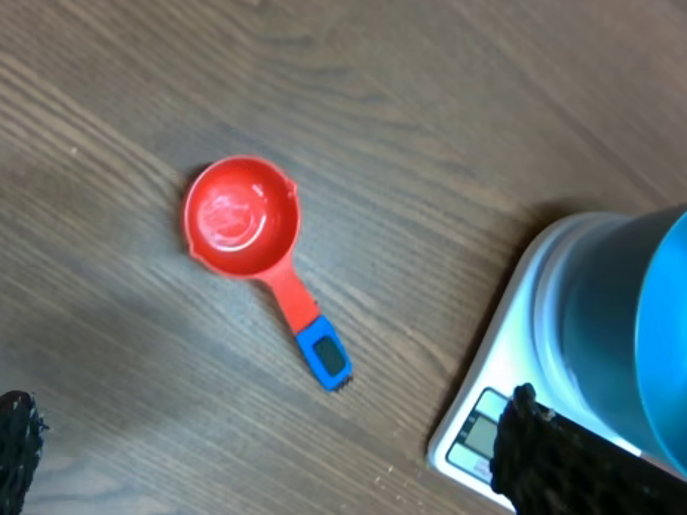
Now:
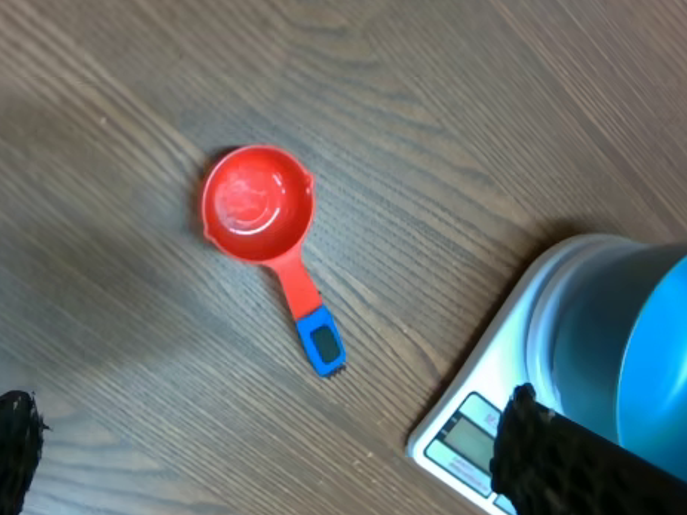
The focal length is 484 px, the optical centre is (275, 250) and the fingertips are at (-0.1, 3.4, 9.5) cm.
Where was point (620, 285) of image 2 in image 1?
[617, 260]
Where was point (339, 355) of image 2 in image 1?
[344, 366]
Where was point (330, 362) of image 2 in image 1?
[336, 375]
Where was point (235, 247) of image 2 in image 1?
[223, 264]
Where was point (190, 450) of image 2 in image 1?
[202, 487]
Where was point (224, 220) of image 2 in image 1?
[210, 239]
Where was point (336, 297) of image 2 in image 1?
[333, 306]
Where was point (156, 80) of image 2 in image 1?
[125, 105]
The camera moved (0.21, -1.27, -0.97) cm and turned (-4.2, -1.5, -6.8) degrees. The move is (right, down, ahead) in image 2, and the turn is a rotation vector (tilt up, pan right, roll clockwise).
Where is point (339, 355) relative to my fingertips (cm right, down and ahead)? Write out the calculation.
Match in image 1: (344, 366)
Lens distortion: small
Corrected for the turn = (344, 366) rotated by (4.2, 1.5, 6.8) degrees = (344, 337)
Disparity in y = 337 − 355 = -18 px
Pixels from centre = 337 − 250 = 87 px
Depth = (focal length × move down − pixels from centre × move ahead) ÷ disparity = (484 × (-1.27) − 87 × (-0.97)) ÷ (-18) = (-614.68 − (-84.39)) ÷ (-18) = -530.29 ÷ (-18) = 29.5 cm
Right of the camera = (x − centre x) × depth ÷ focal length = (339 − 275) × 29.5 ÷ 484 = 3.9 cm
Down from the camera = (y − centre y) × depth ÷ focal length = (355 − 250) × 29.5 ÷ 484 = 6.4 cm
Offset = (right, down, depth) − fingertips = (3.9, 6.4, 29.5) − (-0.1, 3.4, 9.5) = (4.0, 3.0, 20.0) cm
Between the fingers? no
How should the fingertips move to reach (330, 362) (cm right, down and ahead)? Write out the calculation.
Match in image 1: (336, 375)
Lens distortion: small
Corrected for the turn = (336, 375) rotated by (4.2, 1.5, 6.8) degrees = (335, 345)
Disparity in y = 345 − 362 = -17 px
Pixels from centre = 345 − 250 = 95 px
Depth = (focal length × move down − pixels from centre × move ahead) ÷ disparity = (484 × (-1.27) − 95 × (-0.97)) ÷ (-17) = (-614.68 − (-92.15)) ÷ (-17) = -522.53 ÷ (-17) = 30.7 cm
Right of the camera = (x − centre x) × depth ÷ focal length = (330 − 275) × 30.7 ÷ 484 = 3.5 cm
Down from the camera = (y − centre y) × depth ÷ focal length = (362 − 250) × 30.7 ÷ 484 = 7.1 cm
Offset = (right, down, depth) − fingertips = (3.5, 7.1, 30.7) − (-0.1, 3.4, 9.5) = (3.6, 3.7, 21.2) cm
Between the fingers? no
